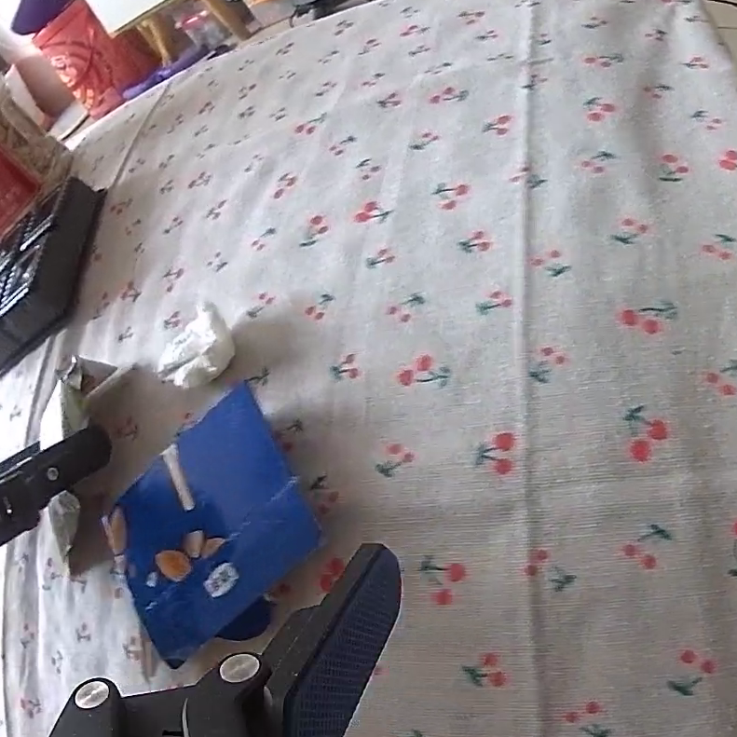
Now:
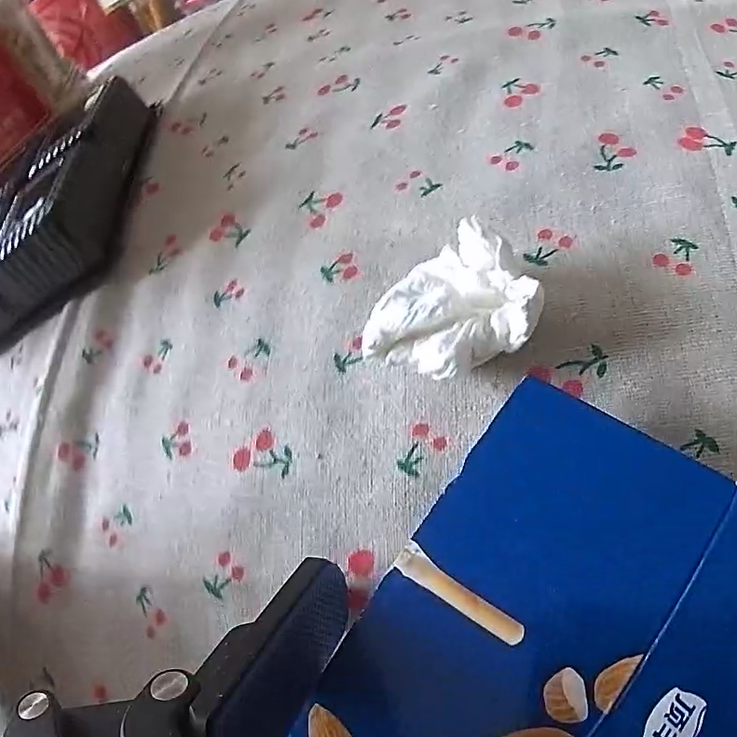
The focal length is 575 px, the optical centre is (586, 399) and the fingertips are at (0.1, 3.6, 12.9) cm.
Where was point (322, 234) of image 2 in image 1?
[170, 297]
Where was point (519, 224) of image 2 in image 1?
[252, 289]
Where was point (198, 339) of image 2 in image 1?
[109, 363]
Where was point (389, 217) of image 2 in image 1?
[199, 286]
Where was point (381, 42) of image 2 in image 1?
[229, 140]
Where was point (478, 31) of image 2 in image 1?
[281, 129]
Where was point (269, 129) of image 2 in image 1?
[160, 216]
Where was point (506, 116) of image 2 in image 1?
[272, 206]
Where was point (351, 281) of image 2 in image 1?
[175, 329]
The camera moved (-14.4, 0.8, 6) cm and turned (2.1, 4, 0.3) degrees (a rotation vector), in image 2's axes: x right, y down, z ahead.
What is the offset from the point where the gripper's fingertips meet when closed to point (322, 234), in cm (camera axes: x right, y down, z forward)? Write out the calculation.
Match in image 1: (170, 297)
Lens distortion: too large to triangulate
Estimated depth ≈ 15.3 cm
Right of the camera ≈ -7.9 cm
Down from the camera ≈ -4.9 cm
Offset = (right, down, depth) - fingertips = (-7.9, -4.9, 15.3) - (0.1, 3.6, 12.9) = (-8.0, -8.5, 2.4) cm
Between the fingers? no
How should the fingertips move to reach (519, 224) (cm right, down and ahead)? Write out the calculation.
Match in image 1: (252, 289)
Lens distortion: too large to triangulate
Estimated depth ≈ 14.9 cm
Right of the camera ≈ -1.8 cm
Down from the camera ≈ -4.7 cm
Offset = (right, down, depth) - fingertips = (-1.8, -4.7, 14.9) - (0.1, 3.6, 12.9) = (-1.9, -8.3, 2.0) cm
Between the fingers? no
